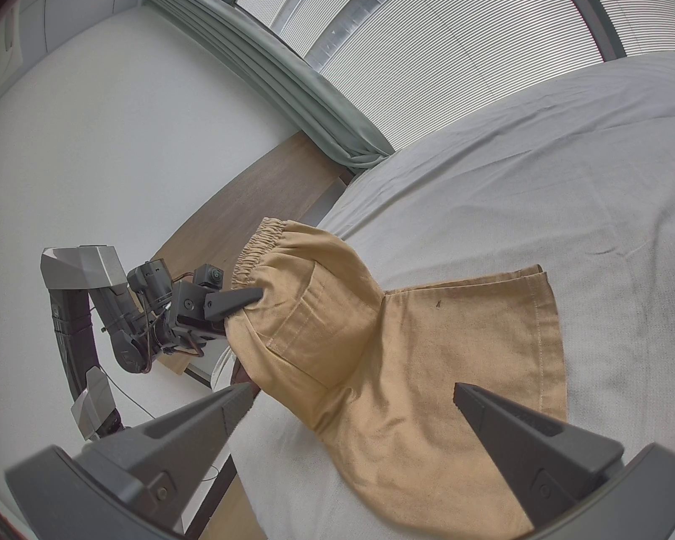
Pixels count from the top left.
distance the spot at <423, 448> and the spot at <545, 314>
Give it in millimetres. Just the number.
171
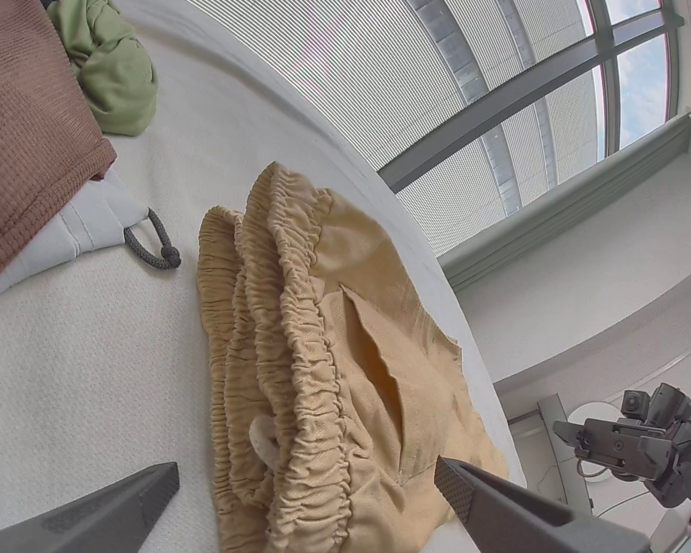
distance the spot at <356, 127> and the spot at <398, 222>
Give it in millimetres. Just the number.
675
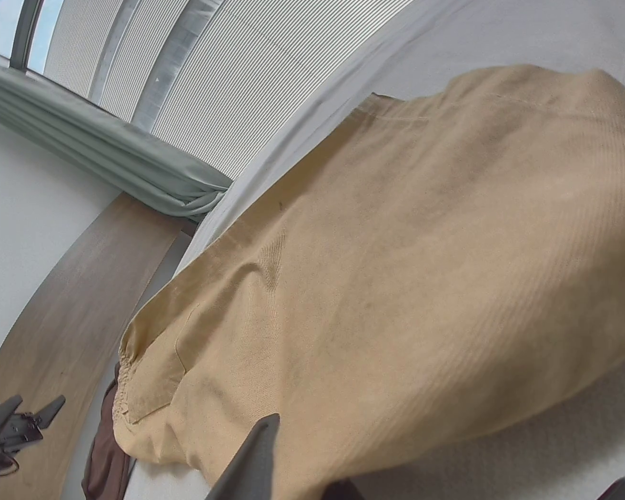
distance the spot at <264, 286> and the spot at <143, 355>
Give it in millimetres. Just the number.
252
